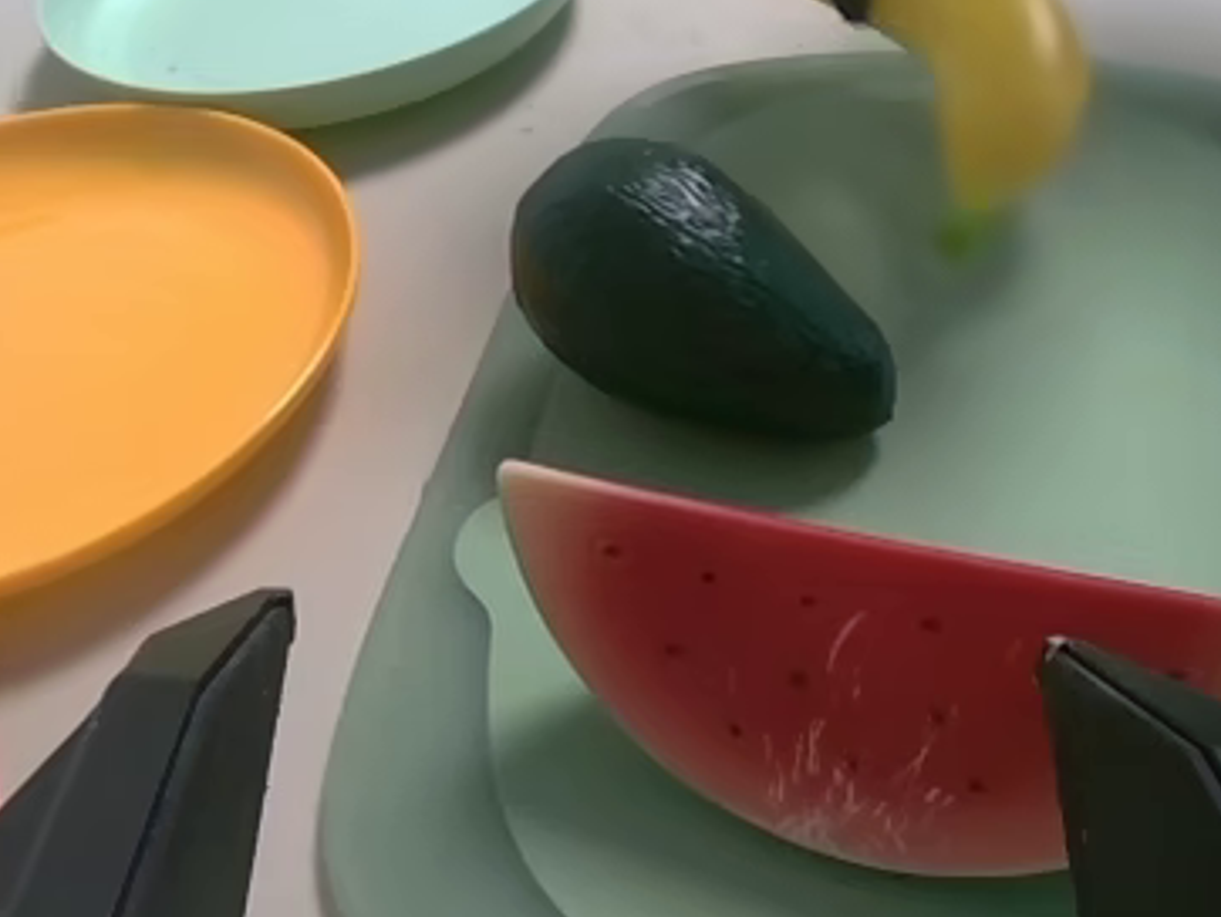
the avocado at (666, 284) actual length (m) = 0.088
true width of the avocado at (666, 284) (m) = 0.054
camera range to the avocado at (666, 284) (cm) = 29.0
